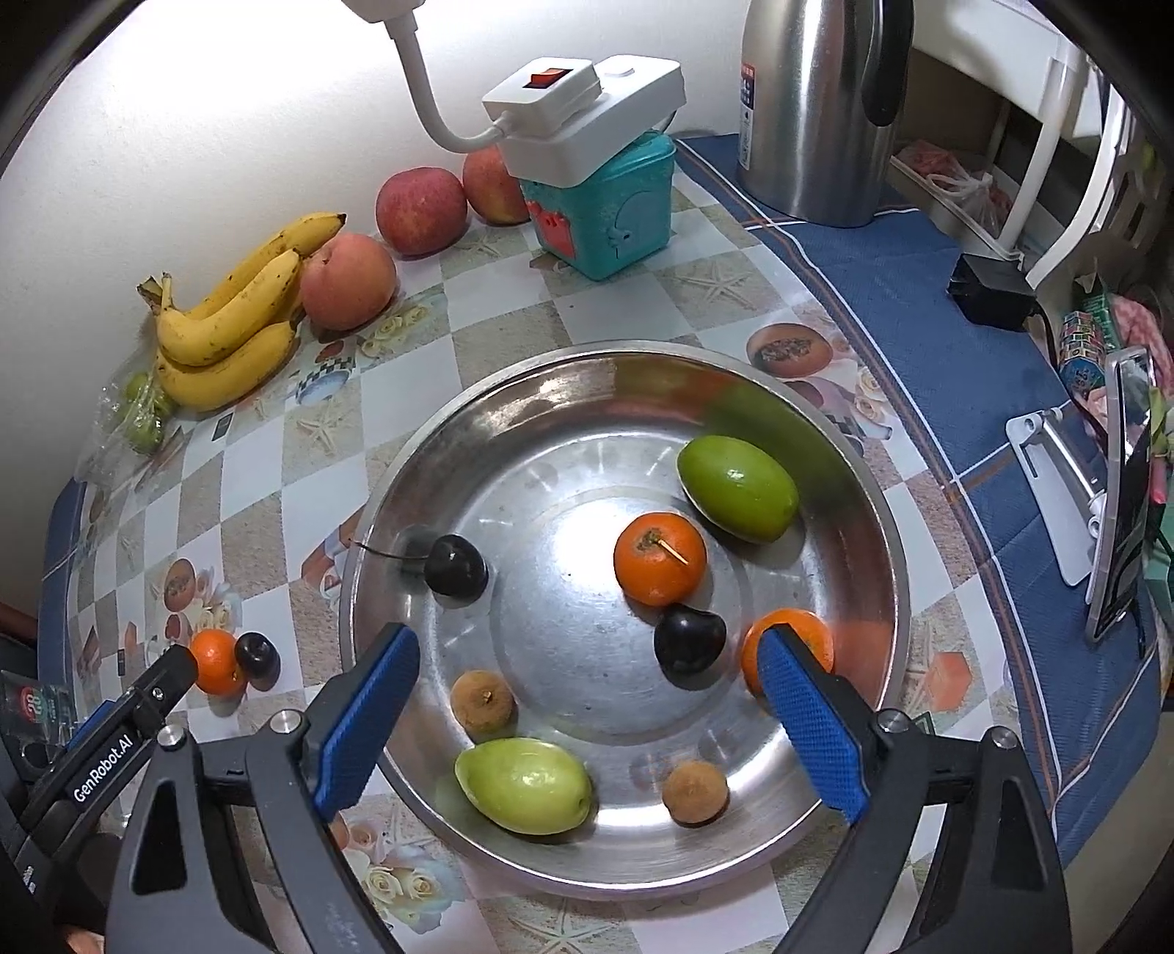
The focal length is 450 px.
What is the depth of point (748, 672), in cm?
16.2
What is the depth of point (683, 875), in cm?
12.1
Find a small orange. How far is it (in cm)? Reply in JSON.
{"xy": [658, 558], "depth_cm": 16.6}
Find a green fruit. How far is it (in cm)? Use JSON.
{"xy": [527, 787], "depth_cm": 14.0}
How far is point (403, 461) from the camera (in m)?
0.197
